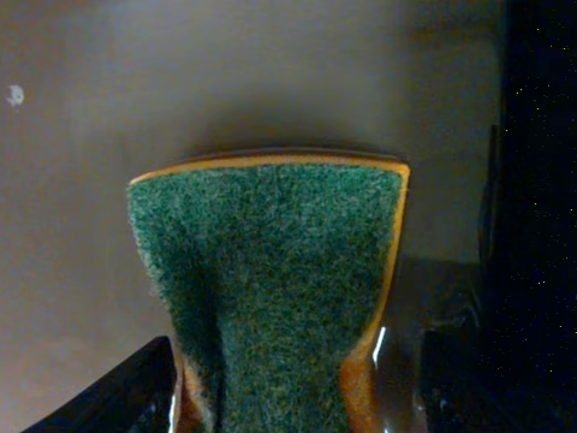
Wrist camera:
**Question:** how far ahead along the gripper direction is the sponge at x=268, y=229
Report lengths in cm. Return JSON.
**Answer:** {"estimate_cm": 0.5}

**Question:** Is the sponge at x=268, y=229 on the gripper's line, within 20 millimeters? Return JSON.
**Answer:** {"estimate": false}

